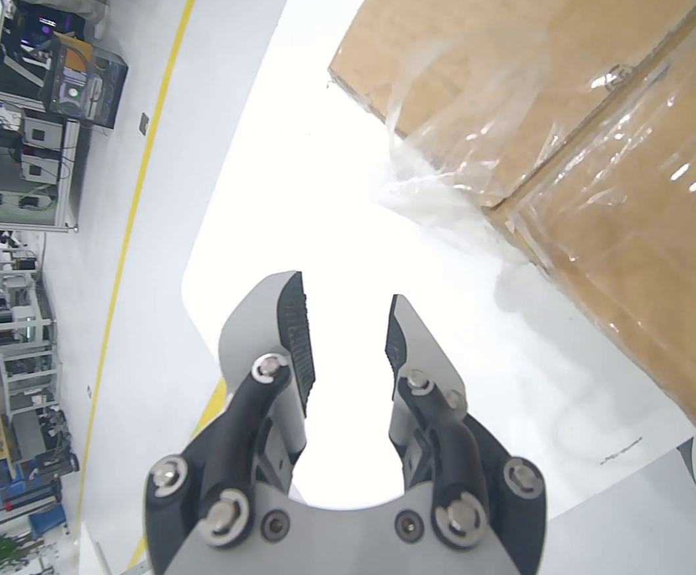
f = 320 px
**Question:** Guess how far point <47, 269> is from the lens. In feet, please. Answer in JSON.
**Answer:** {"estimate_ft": 12.1}

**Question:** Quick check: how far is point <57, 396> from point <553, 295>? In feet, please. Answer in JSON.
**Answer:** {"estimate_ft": 18.4}

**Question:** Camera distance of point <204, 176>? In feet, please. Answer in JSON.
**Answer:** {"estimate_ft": 5.3}

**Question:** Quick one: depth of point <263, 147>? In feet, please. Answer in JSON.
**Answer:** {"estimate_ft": 1.4}

